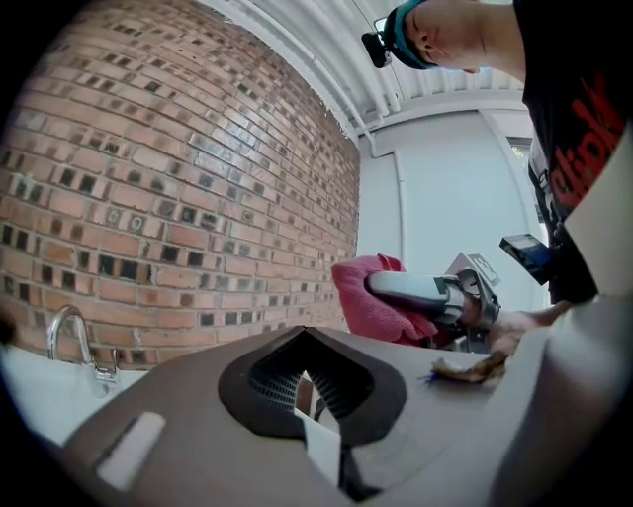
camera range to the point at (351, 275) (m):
0.15
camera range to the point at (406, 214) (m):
1.06
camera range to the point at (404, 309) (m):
0.13
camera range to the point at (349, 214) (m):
1.17
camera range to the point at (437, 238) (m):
0.90
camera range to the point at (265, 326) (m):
0.57
